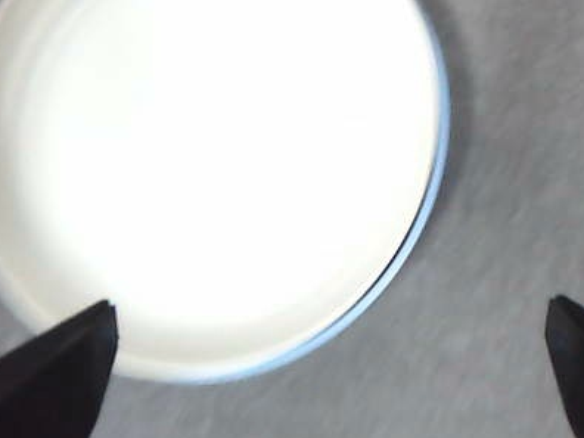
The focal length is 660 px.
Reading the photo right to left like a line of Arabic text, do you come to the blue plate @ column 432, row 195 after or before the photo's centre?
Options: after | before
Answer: before
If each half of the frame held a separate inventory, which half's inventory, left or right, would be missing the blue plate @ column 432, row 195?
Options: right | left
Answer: left
